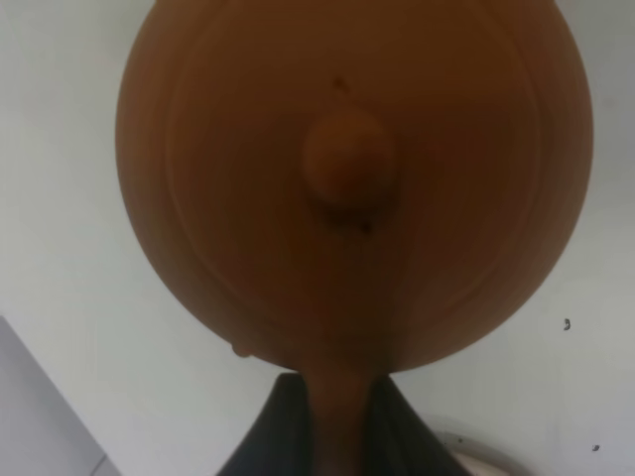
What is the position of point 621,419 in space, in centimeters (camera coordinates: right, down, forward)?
(14.2, 8.5, 28.2)

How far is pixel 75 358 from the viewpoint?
35.9cm

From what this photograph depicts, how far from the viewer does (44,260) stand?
316mm

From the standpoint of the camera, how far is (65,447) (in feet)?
1.267

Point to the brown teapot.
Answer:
(348, 189)

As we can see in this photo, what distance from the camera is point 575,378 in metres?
0.273

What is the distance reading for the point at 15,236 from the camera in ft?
1.021

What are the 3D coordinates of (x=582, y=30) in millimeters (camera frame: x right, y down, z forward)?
(80, -62, 182)

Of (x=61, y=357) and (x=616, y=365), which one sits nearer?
(x=616, y=365)

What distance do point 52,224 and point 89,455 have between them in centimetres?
18.2

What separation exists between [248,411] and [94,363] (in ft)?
0.313

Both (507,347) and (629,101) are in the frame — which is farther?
(507,347)

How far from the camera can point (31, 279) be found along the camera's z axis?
0.326m

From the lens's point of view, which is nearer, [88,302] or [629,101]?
[629,101]

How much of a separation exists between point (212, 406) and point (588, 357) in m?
0.207

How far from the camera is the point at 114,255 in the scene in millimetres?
304

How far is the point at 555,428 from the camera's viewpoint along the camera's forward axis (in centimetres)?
29.3

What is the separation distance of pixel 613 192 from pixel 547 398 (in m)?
0.113
